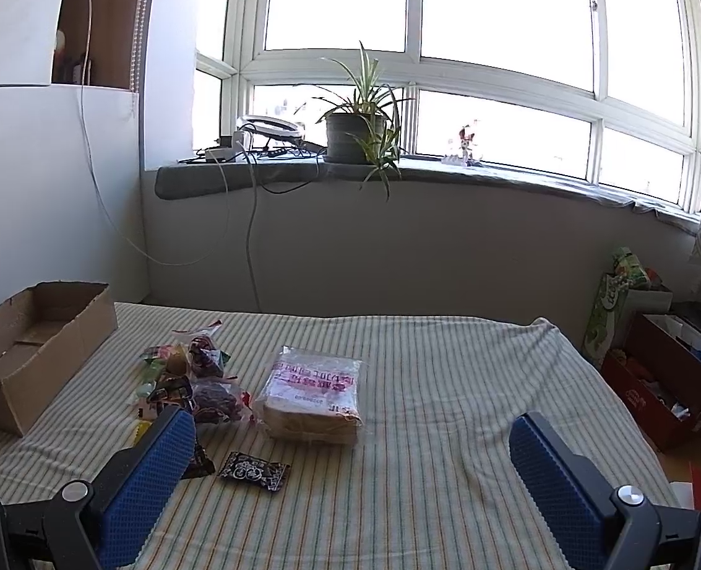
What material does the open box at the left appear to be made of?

Cardboard

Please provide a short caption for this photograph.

Packaged food on a striped cloth between two grippers

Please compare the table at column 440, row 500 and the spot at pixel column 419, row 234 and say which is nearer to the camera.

the table at column 440, row 500

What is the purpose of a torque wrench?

A torque wrench is used to tighten a fastener to a specified torque.

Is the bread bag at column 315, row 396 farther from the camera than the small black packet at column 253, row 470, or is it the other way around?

the bread bag

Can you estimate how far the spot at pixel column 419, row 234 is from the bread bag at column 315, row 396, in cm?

58.0 centimetres

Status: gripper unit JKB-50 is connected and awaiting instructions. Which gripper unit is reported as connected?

JKB-50

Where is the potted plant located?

On the windowsill

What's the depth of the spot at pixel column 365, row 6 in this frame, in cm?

126.3 centimetres

